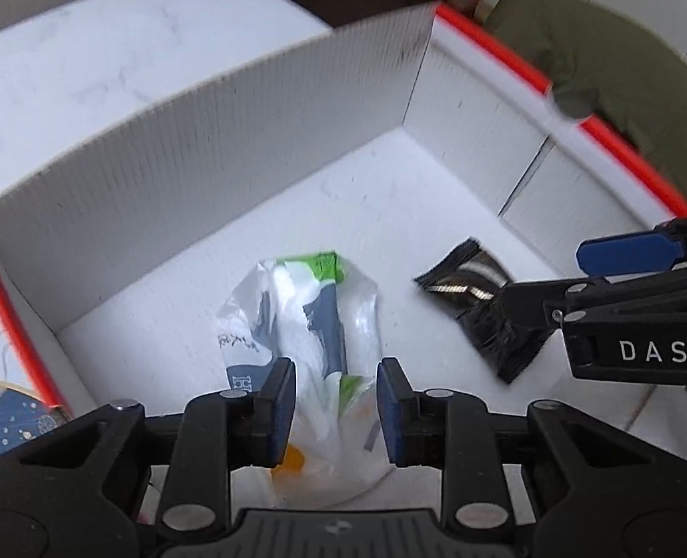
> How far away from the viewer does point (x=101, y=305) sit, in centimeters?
Roughly 25.5 cm.
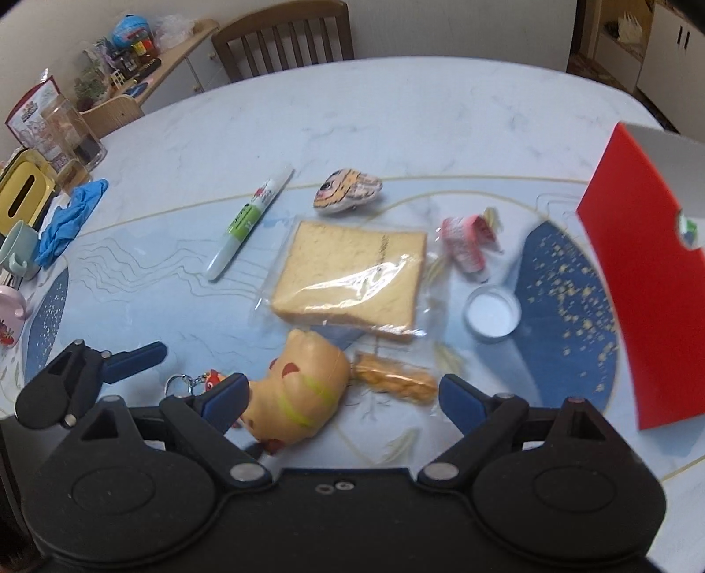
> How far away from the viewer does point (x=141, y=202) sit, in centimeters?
Roughly 36.2 cm.
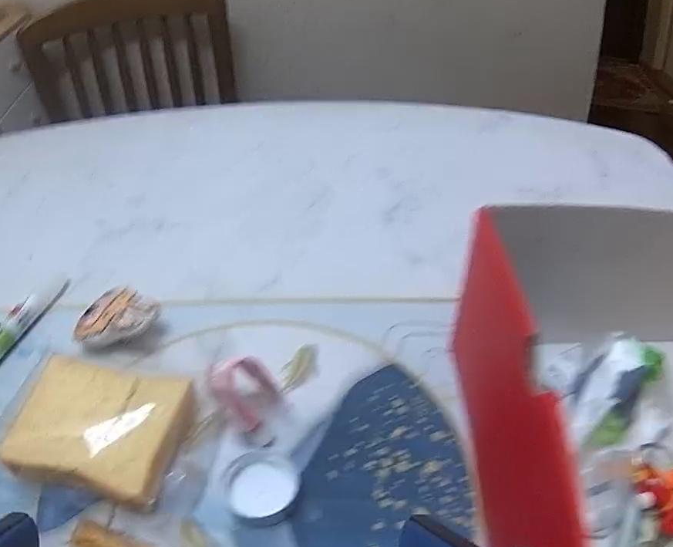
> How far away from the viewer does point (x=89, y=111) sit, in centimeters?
Roughly 121.0 cm.
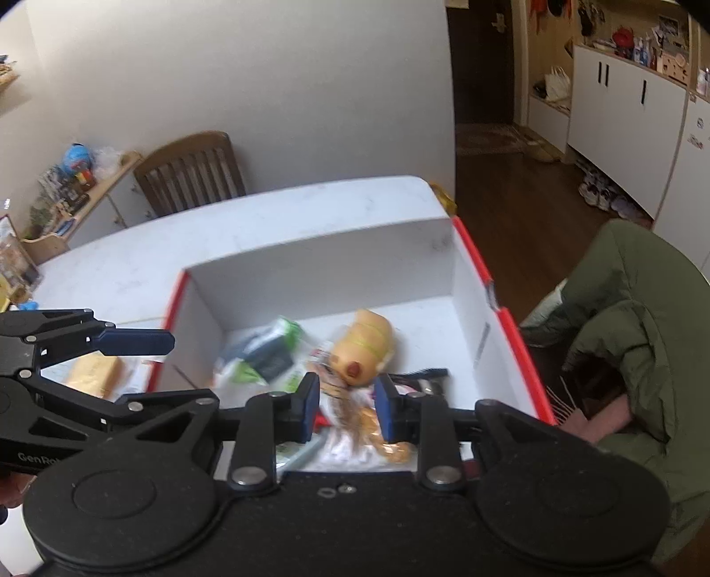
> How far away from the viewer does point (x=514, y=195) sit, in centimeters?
Roughly 178.4 cm.
